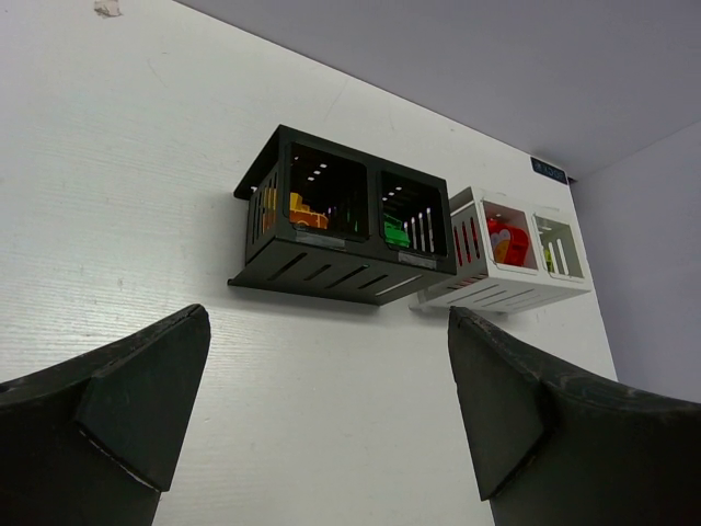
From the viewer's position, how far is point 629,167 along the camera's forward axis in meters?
0.825

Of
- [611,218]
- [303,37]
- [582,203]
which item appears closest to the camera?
[303,37]

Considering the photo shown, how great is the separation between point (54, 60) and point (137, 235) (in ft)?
0.630

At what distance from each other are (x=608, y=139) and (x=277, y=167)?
2.323 ft

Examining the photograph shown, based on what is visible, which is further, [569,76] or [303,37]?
[569,76]

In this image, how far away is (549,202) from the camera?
79.9cm

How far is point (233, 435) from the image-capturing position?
1.280 feet

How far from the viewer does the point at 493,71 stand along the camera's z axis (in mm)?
623

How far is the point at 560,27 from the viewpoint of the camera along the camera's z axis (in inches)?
21.89

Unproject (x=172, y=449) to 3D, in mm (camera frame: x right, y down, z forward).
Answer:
(-47, 51, 119)

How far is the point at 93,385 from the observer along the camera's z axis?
0.270 feet

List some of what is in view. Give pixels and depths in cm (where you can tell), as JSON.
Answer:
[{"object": "small white scrap", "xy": [107, 10]}, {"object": "black container", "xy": [330, 219], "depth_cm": 45.0}]

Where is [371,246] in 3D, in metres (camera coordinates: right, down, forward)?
(0.026, -0.018, 0.374)

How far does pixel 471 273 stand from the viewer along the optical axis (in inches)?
18.55

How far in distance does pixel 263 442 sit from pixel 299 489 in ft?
0.187

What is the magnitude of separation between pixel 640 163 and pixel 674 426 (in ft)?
3.129

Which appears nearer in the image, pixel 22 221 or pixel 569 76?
pixel 22 221

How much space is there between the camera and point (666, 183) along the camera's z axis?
765 millimetres
